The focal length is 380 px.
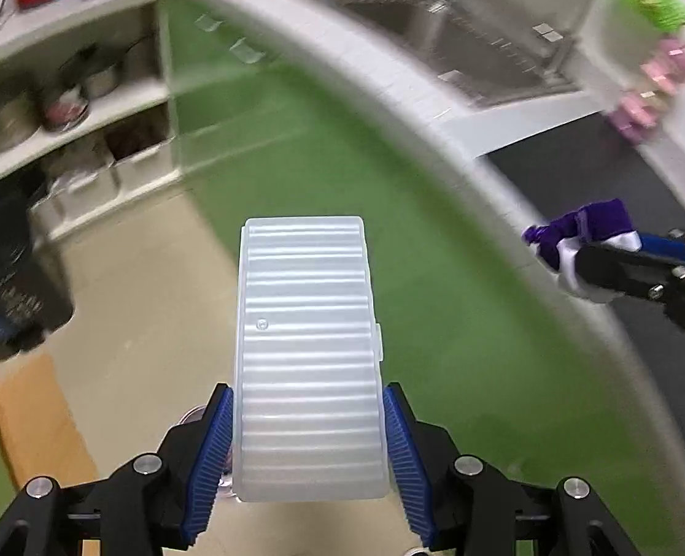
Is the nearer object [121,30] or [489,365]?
[489,365]

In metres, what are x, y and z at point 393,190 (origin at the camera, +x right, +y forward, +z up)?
(0.055, 0.396, 0.093)

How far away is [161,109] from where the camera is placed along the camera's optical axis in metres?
1.109

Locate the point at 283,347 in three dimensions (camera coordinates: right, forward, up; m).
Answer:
(-0.019, 0.123, -0.023)

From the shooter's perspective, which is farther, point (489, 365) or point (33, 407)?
point (33, 407)

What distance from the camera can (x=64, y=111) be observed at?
75.2cm

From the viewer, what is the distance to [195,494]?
0.068 m

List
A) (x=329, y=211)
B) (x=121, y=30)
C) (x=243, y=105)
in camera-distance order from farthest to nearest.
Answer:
(x=121, y=30)
(x=243, y=105)
(x=329, y=211)

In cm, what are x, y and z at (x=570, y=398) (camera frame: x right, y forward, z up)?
(22.1, 30.0, -10.9)

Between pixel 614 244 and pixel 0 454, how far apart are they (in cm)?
129.1

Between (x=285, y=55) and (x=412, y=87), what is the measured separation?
17.3 centimetres

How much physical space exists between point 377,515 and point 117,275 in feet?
3.474

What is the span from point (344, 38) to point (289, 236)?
1.216 ft

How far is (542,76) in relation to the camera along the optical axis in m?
0.519

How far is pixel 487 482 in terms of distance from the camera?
71 mm

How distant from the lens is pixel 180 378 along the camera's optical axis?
0.939m

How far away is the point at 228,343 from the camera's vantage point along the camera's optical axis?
1021 millimetres

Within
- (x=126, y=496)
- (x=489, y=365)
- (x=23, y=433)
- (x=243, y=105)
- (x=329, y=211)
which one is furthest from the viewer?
(x=23, y=433)

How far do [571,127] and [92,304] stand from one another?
1.252 meters

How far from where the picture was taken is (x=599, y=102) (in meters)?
0.534

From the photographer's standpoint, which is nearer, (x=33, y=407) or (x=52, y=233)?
(x=33, y=407)

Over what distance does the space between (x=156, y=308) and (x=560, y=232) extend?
3.601 ft

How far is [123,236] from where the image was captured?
112.3cm
